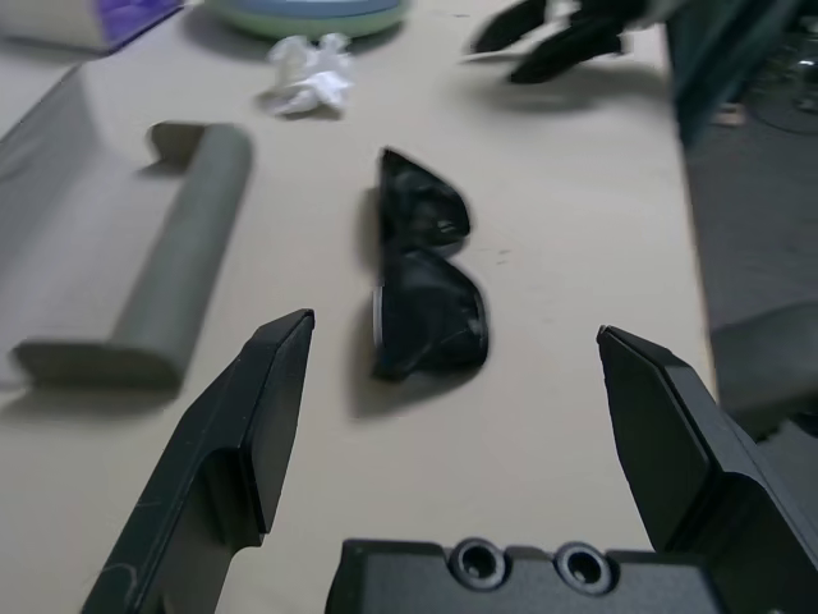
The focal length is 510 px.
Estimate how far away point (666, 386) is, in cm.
9.4
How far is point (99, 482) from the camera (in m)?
0.193
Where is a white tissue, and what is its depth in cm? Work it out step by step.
Location: (313, 79)
Edge pixels: (277, 74), (350, 73)
Size in pixels = √((350 - 277)² + (74 - 73)²) = 73 px
Real size ≈ 5.8 cm
Distance from the camera = focal length × real size / size in pixels = 510 × 5.8 / 73 = 40.5 cm
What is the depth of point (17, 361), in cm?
20.5
